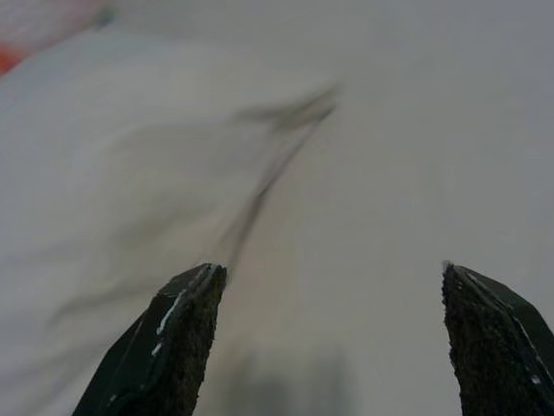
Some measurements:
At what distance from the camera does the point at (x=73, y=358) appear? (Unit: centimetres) About 26.7 centimeters from the camera.
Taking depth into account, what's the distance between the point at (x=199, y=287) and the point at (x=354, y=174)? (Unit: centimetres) Around 36.3 centimeters, point to point.
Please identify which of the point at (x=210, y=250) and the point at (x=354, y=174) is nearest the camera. The point at (x=210, y=250) is nearer.
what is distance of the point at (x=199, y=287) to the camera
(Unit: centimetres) That's 9.6 centimeters.
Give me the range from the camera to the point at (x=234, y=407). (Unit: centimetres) That's 32.1 centimeters.
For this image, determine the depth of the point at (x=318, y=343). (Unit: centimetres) 34.0 centimeters, roughly.
